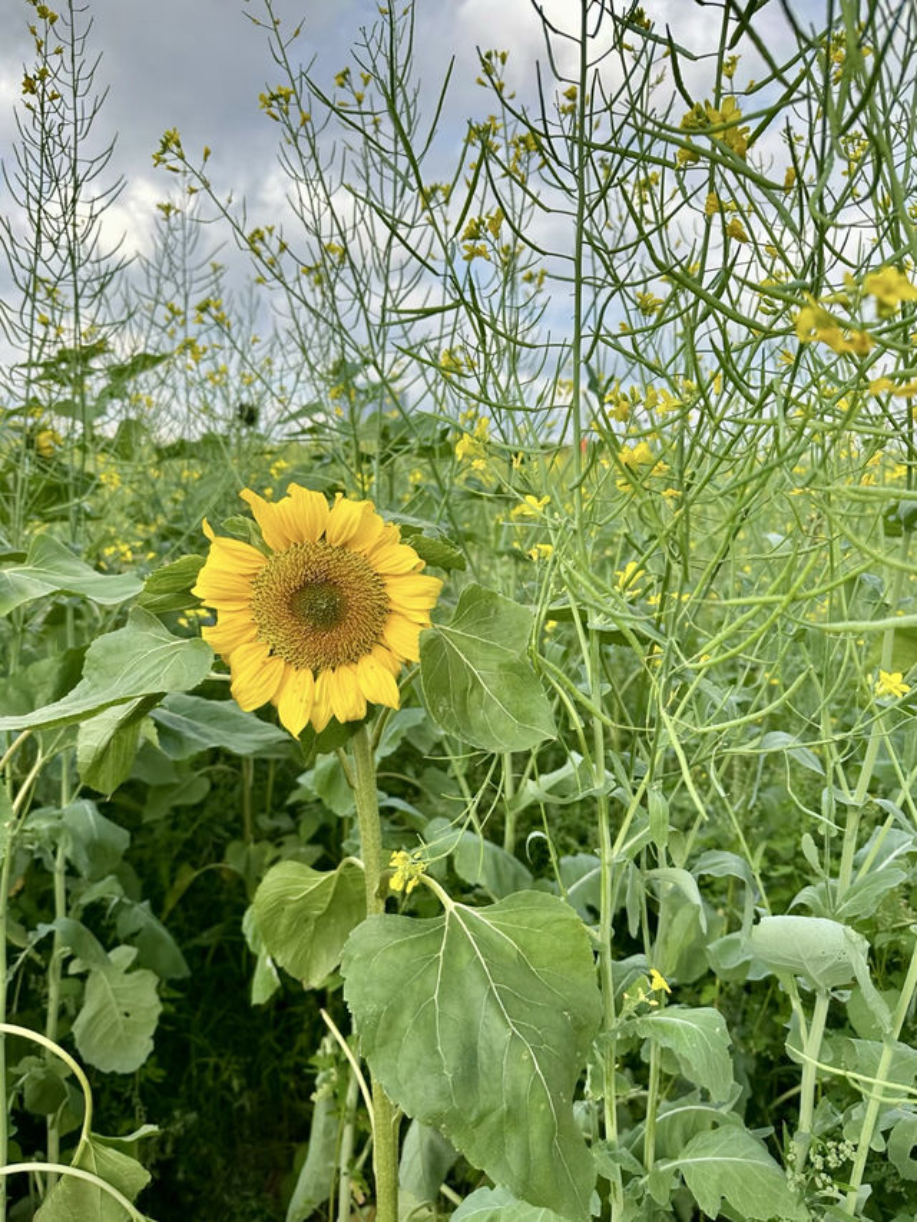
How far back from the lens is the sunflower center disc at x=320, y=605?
~84.9 centimetres
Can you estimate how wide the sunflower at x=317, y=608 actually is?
~14.6 centimetres
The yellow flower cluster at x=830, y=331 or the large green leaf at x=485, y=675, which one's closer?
The yellow flower cluster
